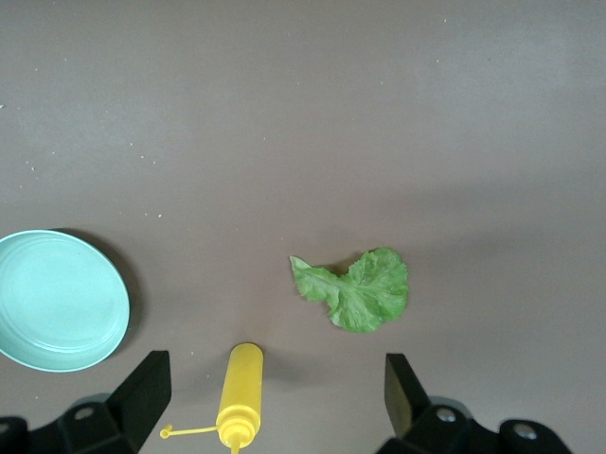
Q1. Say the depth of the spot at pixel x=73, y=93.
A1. 439 mm

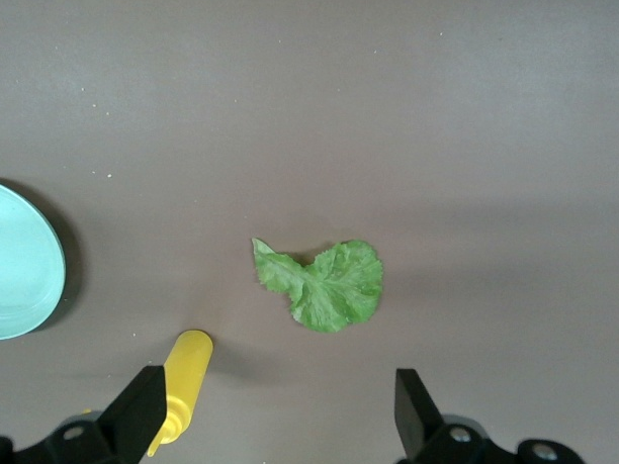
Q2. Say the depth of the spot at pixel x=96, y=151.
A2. 440 mm

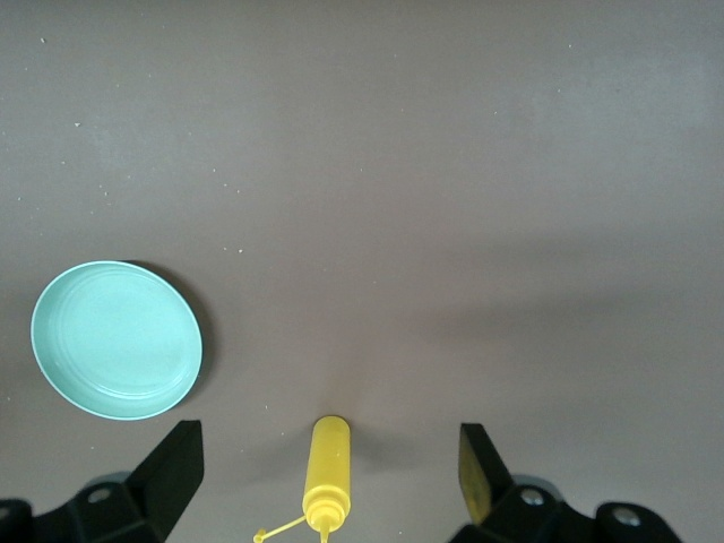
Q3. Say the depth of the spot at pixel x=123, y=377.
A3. 543 mm

